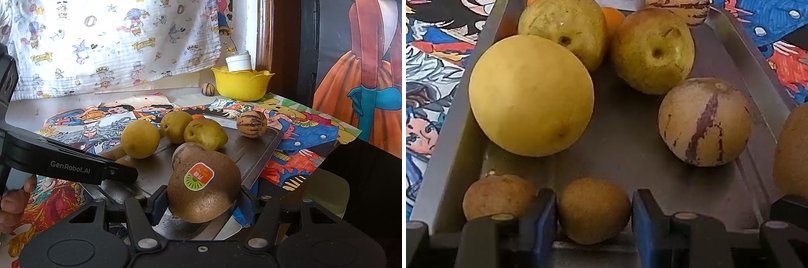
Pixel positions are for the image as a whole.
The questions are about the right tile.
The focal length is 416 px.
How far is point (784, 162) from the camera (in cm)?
16.8
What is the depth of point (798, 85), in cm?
30.3
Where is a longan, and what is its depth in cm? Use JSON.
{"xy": [593, 210], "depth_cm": 14.1}
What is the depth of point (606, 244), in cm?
16.3
